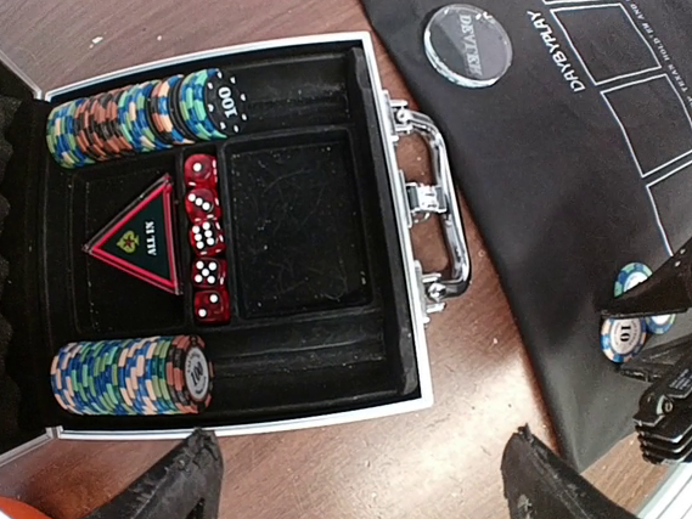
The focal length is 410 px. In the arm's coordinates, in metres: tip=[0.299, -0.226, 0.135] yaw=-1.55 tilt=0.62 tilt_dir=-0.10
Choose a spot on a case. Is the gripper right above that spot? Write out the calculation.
Case: at (320, 345)
Spot straight below the gripper: (347, 390)
Error right in the image: about -0.014 m
Error up in the image: about 0.020 m
Image right, in the arm's axes = (cos(yaw), sin(yaw)) = (cos(-1.55), sin(-1.55)) = (0.021, -1.000)
Image up, in the arm's axes = (-sin(yaw), cos(yaw)) = (1.000, 0.021)
Move = error right * image right + error up * image up = -0.014 * (0.021, -1.000) + 0.020 * (1.000, 0.021) = (0.020, 0.014) m
Goal = tip + move = (0.299, -0.226) + (0.020, 0.014) = (0.319, -0.212) m
Distance to move = sqrt(0.020^2 + 0.014^2) = 0.024 m
Lined up (within 0.02 m)? 0.024 >= 0.02, so no
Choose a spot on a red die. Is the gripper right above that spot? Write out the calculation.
Red die: at (213, 303)
Spot straight below the gripper: (347, 390)
Error right in the image: about -0.068 m
Error up in the image: about 0.041 m
Image right, in the arm's axes = (cos(yaw), sin(yaw)) = (cos(-1.55), sin(-1.55)) = (0.021, -1.000)
Image up, in the arm's axes = (-sin(yaw), cos(yaw)) = (1.000, 0.021)
Move = error right * image right + error up * image up = -0.068 * (0.021, -1.000) + 0.041 * (1.000, 0.021) = (0.040, 0.069) m
Goal = tip + move = (0.299, -0.226) + (0.040, 0.069) = (0.339, -0.157) m
Distance to move = sqrt(0.040^2 + 0.069^2) = 0.080 m
Lined up (within 0.02 m)? 0.080 >= 0.02, so no
